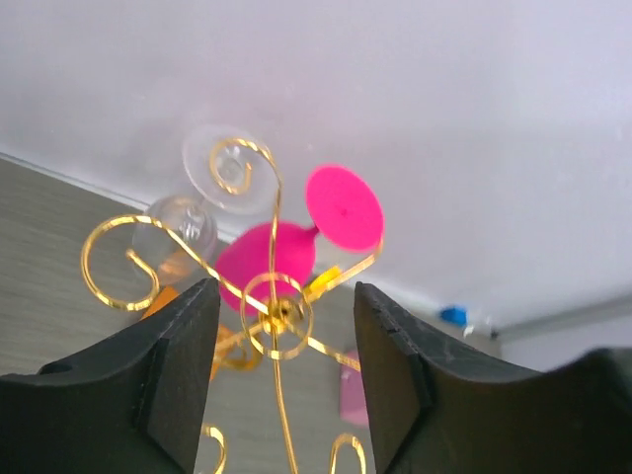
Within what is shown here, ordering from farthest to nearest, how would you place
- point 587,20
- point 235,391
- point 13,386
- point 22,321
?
point 235,391 → point 22,321 → point 587,20 → point 13,386

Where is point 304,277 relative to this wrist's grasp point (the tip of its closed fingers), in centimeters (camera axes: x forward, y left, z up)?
(24.4, -0.1, -1.9)

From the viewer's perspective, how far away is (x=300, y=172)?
557mm

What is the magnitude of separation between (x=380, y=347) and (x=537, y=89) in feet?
1.427

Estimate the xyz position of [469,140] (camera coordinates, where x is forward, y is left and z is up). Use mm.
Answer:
(504, -177, 112)

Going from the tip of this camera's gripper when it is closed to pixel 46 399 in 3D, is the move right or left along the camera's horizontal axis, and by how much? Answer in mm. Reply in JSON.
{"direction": "left", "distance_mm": 17}

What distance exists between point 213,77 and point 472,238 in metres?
0.460

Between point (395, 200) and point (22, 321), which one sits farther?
point (395, 200)

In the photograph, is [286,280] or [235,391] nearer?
[286,280]

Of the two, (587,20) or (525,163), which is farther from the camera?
(525,163)

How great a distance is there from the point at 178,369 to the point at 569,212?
2.138ft

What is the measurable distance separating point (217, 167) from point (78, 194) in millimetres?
376

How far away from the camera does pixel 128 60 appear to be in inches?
16.45

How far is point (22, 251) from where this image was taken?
1.612ft

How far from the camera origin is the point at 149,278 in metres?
0.568

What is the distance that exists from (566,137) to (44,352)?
64.0 centimetres

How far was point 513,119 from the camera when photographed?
0.477 m

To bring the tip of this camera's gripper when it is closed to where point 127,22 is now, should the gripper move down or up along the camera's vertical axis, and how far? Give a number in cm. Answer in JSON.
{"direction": "up", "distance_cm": 21.8}

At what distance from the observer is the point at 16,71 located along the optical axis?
1.409ft

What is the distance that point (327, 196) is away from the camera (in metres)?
0.330

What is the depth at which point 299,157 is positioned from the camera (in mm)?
533

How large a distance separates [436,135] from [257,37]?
0.757ft

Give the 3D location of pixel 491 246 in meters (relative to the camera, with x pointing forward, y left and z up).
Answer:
(0.700, -0.280, -0.015)

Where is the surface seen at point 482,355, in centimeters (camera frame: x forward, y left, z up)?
(8.5, -3.3, -2.3)

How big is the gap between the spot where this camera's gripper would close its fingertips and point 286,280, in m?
0.161

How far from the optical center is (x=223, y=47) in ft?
1.333

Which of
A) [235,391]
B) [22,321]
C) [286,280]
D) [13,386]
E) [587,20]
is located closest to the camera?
[13,386]
